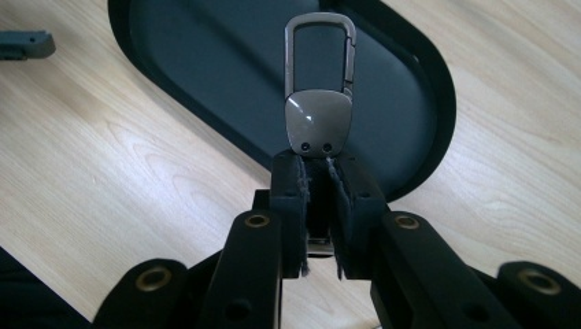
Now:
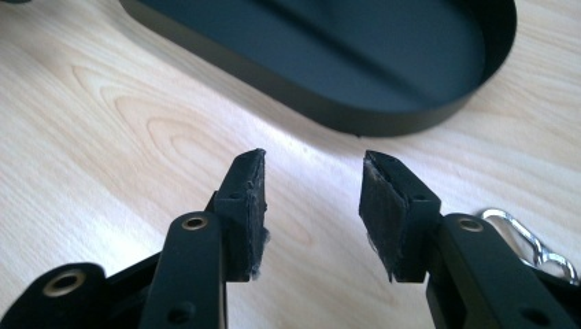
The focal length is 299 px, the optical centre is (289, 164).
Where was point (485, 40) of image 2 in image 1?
[438, 126]
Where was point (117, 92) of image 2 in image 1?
[146, 149]
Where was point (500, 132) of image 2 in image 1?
[427, 205]
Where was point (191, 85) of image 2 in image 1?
[203, 148]
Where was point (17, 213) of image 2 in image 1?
[92, 241]
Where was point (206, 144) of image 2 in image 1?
[217, 200]
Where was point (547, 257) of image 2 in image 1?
hidden
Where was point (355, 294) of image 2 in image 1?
[310, 306]
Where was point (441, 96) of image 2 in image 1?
[392, 174]
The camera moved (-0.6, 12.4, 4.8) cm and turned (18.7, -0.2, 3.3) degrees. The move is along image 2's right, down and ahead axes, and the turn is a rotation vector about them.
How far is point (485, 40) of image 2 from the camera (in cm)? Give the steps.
In image 1: (438, 126)
Lens distortion: small
Without the rotation = (438, 126) rotated by (-18.7, 0.2, -3.3) degrees = (441, 216)
Shift in y = 216 - 40 = 176 px
Pixels from centre = 216 - 164 = 52 px
Depth = (focal length * move down - pixels from centre * move ahead) / shift = (299 * 12.4 - 52 * 4.8) / 176 = (3707.6 - 249.6) / 176 = 3458 / 176 = 19.6 cm
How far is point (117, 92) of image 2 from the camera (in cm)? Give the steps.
In image 1: (146, 149)
Lens distortion: small
Without the rotation = (146, 149) rotated by (-18.7, 0.2, -3.3) degrees = (143, 257)
Shift in y = 257 - 92 = 165 px
Pixels from centre = 257 - 164 = 93 px
Depth = (focal length * move down - pixels from centre * move ahead) / shift = (299 * 12.4 - 93 * 4.8) / 165 = (3707.6 - 446.4) / 165 = 3261.2 / 165 = 19.8 cm
